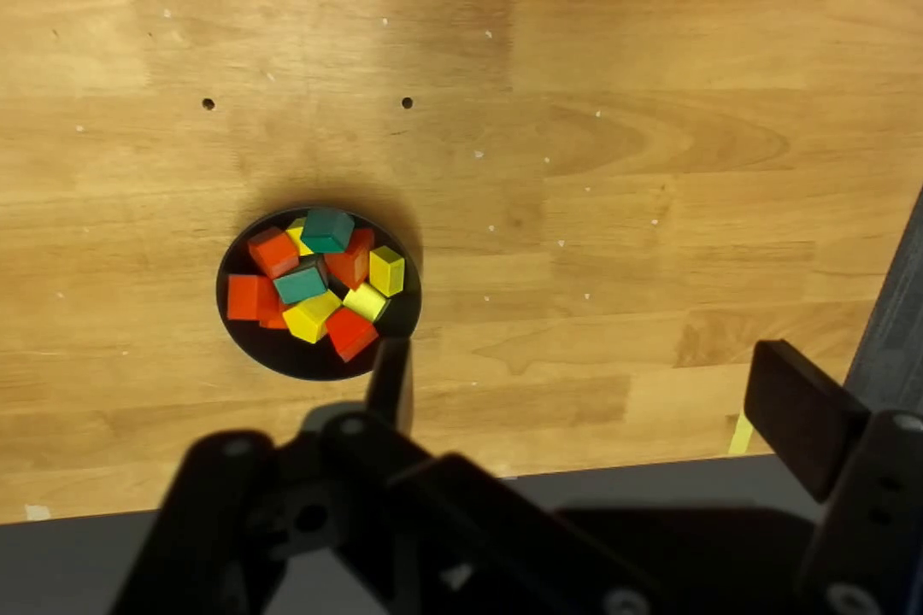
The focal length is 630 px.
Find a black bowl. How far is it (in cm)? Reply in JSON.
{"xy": [302, 360], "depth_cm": 58.8}
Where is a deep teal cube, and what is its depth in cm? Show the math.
Position in the image: (329, 223)
Edge pixels: (304, 225), (349, 238)
Span in the image = sqrt((349 - 304)^2 + (238 - 225)^2) = 47 px
Real span ≈ 3.9 cm
Depth = focal length * real span / span in the image = 630 * 3.9 / 47 = 52.3 cm
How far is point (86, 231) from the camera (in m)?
0.547
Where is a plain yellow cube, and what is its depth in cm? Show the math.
Position in the image: (386, 261)
Edge pixels: (387, 246), (387, 295)
Span in the image = 295 - 246 = 49 px
Real span ≈ 4.4 cm
Depth = focal length * real span / span in the image = 630 * 4.4 / 49 = 56.6 cm
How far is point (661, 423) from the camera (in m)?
0.752
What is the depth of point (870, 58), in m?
0.563
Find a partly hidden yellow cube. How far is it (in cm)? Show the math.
Position in the image: (306, 317)
Edge pixels: (290, 331), (340, 306)
Span in the image = sqrt((340 - 290)^2 + (331 - 306)^2) = 56 px
Real span ≈ 5.2 cm
Depth = focal length * real span / span in the image = 630 * 5.2 / 56 = 58.5 cm
